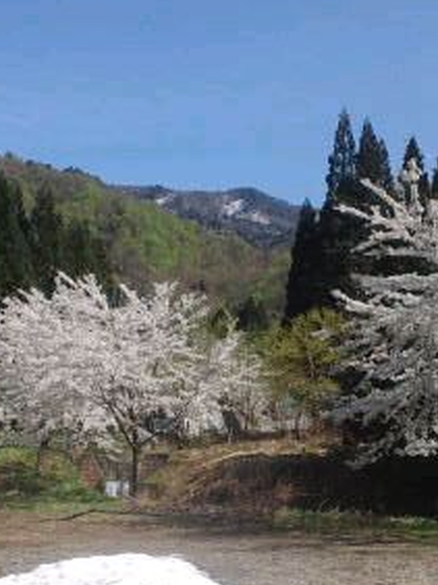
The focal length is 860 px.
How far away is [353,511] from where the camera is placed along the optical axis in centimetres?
1826

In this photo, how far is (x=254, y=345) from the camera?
43950mm

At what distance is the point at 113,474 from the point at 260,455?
21.5ft

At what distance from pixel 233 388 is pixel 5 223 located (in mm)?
28513

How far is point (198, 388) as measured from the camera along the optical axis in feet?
73.8

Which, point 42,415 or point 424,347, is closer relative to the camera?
point 424,347

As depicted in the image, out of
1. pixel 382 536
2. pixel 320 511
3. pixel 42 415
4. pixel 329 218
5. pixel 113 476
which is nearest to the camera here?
pixel 382 536

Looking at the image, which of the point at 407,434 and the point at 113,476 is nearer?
the point at 407,434

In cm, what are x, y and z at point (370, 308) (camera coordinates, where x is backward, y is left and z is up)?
(-1457, -255, -29)

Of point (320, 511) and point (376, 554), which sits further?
point (320, 511)

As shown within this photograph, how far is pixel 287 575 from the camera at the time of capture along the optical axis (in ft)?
29.4

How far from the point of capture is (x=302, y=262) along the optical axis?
4566 centimetres

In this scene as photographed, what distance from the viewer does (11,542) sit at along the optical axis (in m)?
12.1

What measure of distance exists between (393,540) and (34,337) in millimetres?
13604

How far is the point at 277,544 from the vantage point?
39.4ft

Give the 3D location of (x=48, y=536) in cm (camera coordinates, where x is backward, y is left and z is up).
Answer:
(-1293, 264, -378)

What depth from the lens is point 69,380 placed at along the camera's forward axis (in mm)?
20660

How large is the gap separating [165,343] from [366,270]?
1620cm

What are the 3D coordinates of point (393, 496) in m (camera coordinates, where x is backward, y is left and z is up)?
(-19.20, -3.97, -4.67)

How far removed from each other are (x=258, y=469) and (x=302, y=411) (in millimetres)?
13499

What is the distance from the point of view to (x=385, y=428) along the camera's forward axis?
21.9 meters

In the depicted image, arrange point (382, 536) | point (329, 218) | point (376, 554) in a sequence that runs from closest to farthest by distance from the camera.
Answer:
1. point (376, 554)
2. point (382, 536)
3. point (329, 218)

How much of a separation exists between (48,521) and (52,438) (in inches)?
359
